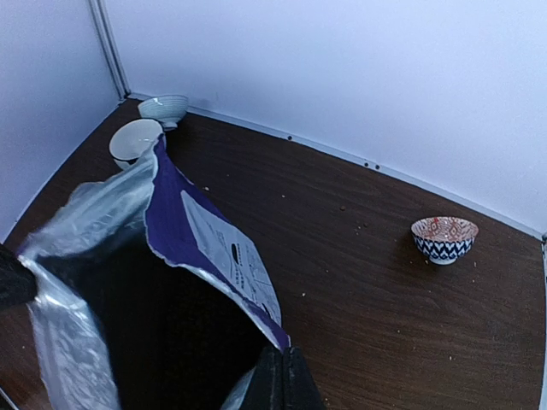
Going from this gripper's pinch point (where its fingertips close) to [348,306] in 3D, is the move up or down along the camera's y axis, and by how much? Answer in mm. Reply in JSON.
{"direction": "down", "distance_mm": 100}

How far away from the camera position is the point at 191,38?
0.51 meters

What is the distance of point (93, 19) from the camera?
0.49 metres

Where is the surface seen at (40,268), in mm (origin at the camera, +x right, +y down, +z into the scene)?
(-116, 32, 106)

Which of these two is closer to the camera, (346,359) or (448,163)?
(346,359)

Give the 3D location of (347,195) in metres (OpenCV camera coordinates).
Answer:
(0.128, -0.014, 0.524)

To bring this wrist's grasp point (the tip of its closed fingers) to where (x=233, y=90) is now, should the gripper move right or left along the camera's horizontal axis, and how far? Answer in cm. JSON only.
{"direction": "left", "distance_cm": 9.6}

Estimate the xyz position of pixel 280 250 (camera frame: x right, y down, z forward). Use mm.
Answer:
(5, 76, 456)

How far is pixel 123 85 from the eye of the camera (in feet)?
2.21

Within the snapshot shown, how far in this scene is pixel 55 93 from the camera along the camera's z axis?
1.619 feet

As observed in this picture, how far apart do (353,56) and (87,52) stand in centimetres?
60.5

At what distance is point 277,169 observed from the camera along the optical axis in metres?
0.55

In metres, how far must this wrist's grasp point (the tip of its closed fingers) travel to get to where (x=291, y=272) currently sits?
0.35

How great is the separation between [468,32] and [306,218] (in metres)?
0.41

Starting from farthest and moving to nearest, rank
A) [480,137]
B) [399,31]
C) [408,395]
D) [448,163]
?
[448,163] → [480,137] → [399,31] → [408,395]

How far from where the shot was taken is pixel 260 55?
0.49 meters

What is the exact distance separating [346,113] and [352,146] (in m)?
0.08

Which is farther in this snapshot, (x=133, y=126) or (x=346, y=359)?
(x=133, y=126)

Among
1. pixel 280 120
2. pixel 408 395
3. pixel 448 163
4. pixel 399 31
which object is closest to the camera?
pixel 408 395

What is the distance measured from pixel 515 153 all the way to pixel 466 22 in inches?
10.58

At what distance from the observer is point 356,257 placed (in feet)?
1.49

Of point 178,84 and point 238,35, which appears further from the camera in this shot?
point 178,84

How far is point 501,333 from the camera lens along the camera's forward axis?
0.38m

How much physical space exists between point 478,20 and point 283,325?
532 millimetres

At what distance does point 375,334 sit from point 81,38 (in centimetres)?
84.5

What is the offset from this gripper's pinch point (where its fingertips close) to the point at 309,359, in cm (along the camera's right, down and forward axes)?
(4.3, 16.3, 27.1)

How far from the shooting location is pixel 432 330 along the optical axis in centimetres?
38.6
